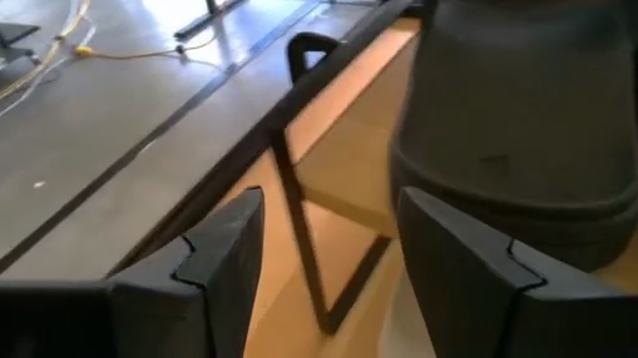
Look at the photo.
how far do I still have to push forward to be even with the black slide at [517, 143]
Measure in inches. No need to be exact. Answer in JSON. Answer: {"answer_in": 1}
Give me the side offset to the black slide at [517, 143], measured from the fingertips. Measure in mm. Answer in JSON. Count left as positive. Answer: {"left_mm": -61}
